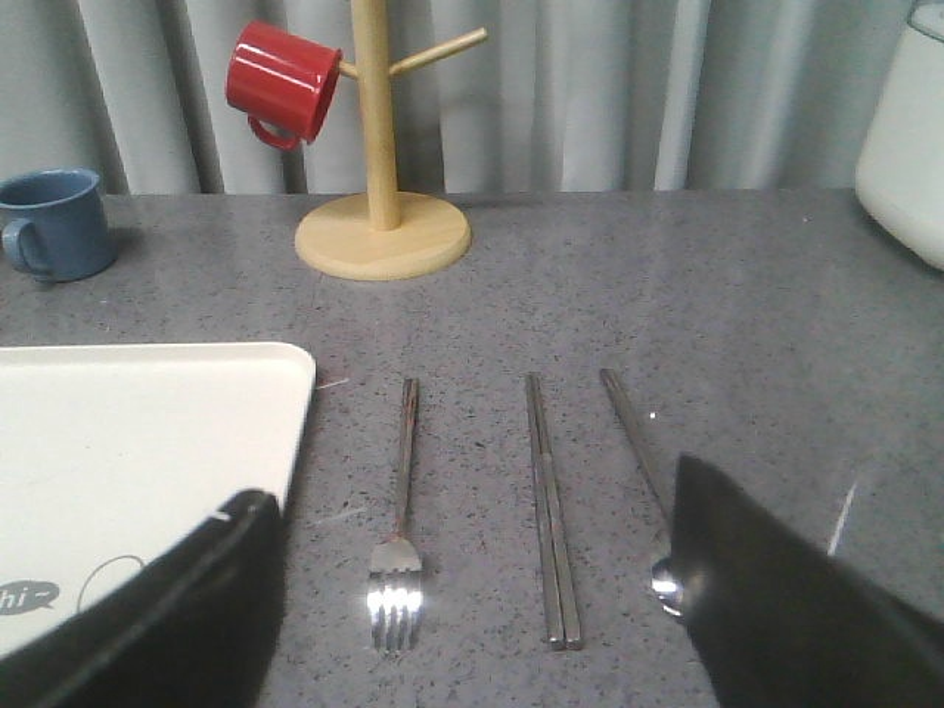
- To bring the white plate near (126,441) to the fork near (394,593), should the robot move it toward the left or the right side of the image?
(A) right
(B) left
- A
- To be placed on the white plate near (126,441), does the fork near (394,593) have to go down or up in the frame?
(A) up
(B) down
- A
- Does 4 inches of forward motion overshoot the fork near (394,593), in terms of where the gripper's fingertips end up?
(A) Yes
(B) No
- B
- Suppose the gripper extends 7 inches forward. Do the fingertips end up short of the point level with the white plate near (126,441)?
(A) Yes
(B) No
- A
